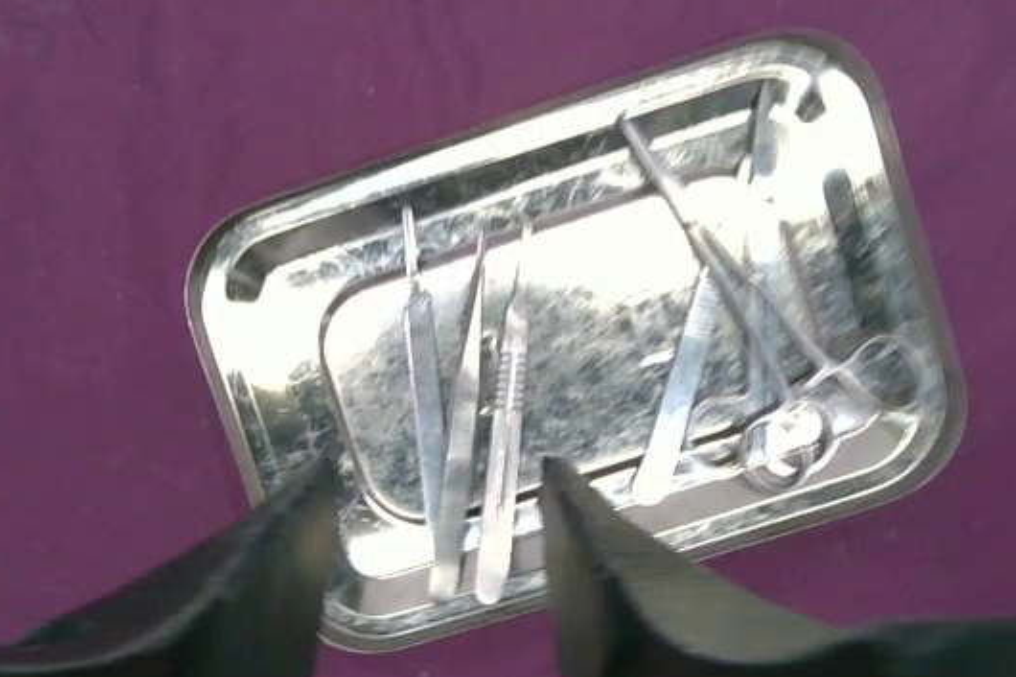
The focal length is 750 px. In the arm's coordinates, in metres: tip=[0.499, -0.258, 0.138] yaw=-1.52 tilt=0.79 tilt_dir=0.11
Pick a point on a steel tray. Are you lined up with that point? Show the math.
Steel tray: at (230, 261)
Where the gripper would land if lowered vertically: (476, 394)
Offset right in the picture ≈ -0.088 m
Offset up in the picture ≈ 0.048 m
Picture right, in the arm's axes = (cos(yaw), sin(yaw)) = (cos(-1.52), sin(-1.52)) = (0.051, -0.999)
Picture up, in the arm's axes = (-sin(yaw), cos(yaw)) = (0.999, 0.051)
Move = offset right * picture right + offset up * picture up = -0.088 * (0.051, -0.999) + 0.048 * (0.999, 0.051) = (0.043, 0.090) m
New position = tip + move = (0.499, -0.258) + (0.043, 0.090) = (0.542, -0.168) m
Distance to move = sqrt(0.043^2 + 0.090^2) = 0.100 m
Lined up (within 0.02 m)? 0.100 >= 0.02, so no
